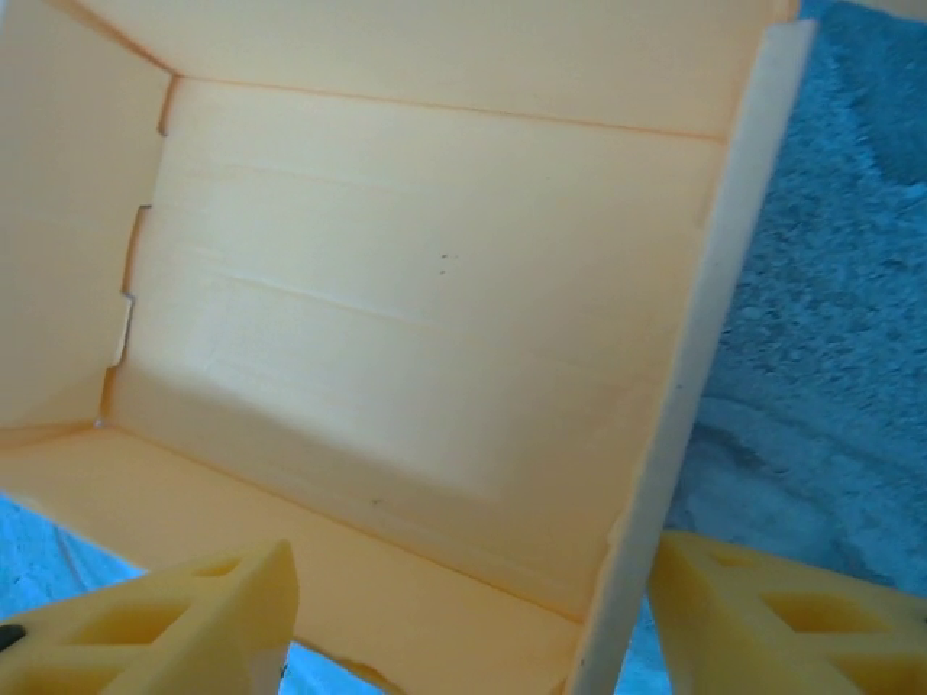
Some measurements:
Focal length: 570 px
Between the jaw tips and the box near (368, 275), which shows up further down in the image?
The jaw tips
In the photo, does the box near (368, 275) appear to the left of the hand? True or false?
True
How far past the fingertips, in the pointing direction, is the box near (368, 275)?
5.9 cm
